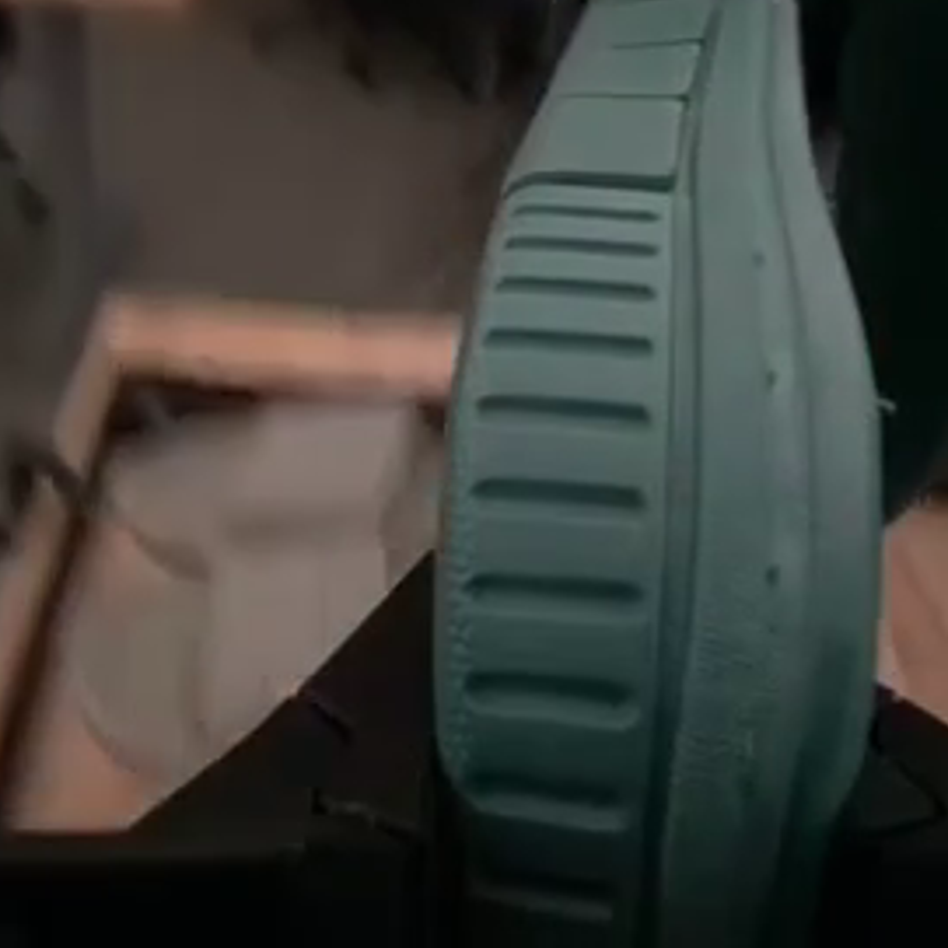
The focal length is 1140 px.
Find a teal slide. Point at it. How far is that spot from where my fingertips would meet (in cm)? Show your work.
Where the fingertips would meet: pixel (556, 617), depth ≈ 11.0 cm
Teal slide: pixel (736, 323), depth ≈ 6.9 cm
Forward = object depth − fingertip depth = 6.9 − 11.0 = -4.1 cm
Right of the fingertips ≈ 0.7 cm
Down from the fingertips ≈ -2.5 cm
Distance = √(forward² + right² + down²) = √((-4.1)² + 0.7² + (-2.5)²) = 4.9 cm
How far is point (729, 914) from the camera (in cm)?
6.3
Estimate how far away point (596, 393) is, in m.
0.067
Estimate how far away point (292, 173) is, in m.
3.129
